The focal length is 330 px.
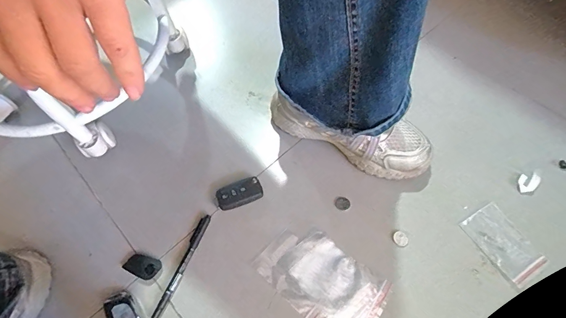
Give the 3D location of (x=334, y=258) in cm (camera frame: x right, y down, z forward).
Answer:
(6.6, 12.7, 42.1)

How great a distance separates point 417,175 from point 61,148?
0.54 meters

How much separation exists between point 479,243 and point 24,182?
65.2 cm

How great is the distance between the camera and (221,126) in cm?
53.4

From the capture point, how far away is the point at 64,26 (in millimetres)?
140

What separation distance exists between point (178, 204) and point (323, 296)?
0.767 feet

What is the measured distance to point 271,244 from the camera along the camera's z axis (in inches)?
17.09

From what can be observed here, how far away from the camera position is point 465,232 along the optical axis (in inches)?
16.99

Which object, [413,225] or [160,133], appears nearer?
[413,225]

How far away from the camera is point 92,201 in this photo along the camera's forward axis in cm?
47.9

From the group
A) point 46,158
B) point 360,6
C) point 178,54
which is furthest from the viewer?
point 178,54

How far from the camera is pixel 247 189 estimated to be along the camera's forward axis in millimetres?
460

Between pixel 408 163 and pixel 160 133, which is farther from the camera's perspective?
pixel 160 133

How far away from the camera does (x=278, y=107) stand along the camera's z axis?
0.49 metres

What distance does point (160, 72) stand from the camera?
0.60 m

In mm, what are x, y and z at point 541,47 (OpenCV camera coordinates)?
(486, -210, 621)

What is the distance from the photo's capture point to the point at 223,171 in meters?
0.49

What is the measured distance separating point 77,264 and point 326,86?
1.290 ft

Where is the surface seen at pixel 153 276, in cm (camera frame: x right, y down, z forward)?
(-16.5, 15.0, 42.2)

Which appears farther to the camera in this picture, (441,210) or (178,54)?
(178,54)

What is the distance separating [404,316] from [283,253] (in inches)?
6.30

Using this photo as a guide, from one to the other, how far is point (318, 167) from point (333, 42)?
209 millimetres

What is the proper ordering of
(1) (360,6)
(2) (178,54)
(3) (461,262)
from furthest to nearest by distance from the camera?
(2) (178,54)
(3) (461,262)
(1) (360,6)
